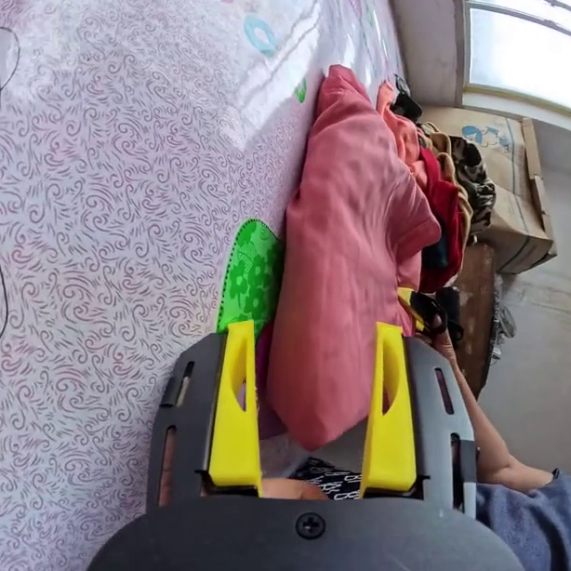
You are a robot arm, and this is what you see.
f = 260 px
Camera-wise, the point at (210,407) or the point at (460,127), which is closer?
It's the point at (210,407).
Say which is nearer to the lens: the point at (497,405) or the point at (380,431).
Closer: the point at (380,431)
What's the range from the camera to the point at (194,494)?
5.1 centimeters, roughly.
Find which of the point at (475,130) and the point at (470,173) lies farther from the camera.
The point at (475,130) is farther.
